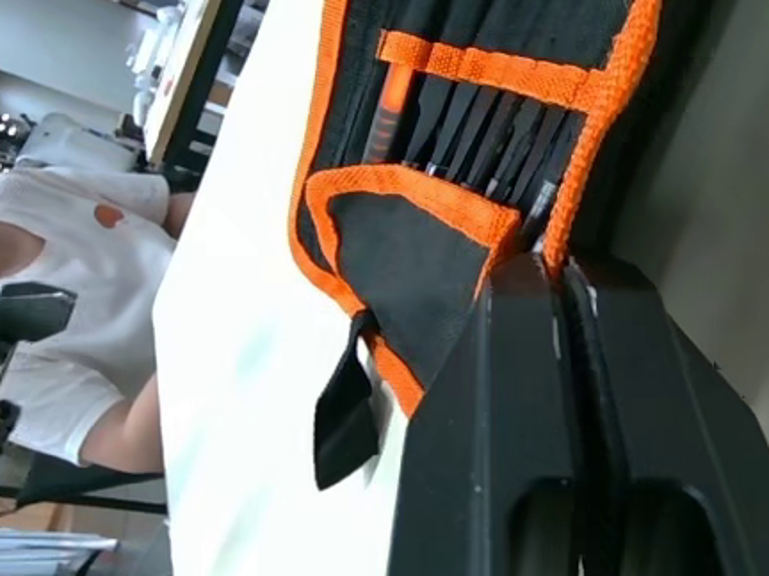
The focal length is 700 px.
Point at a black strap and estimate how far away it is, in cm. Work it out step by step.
Pixel: (346, 440)
Edge pixels: (319, 400), (371, 400)
Apparent span = 371 − 319 = 52 px
Real span ≈ 1.4 cm
Distance from the camera = focal length × real span ÷ apparent span = 700 × 1.4 ÷ 52 = 18.8 cm
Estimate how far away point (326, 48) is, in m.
0.206
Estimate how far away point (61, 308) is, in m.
0.275
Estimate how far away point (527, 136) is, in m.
0.135
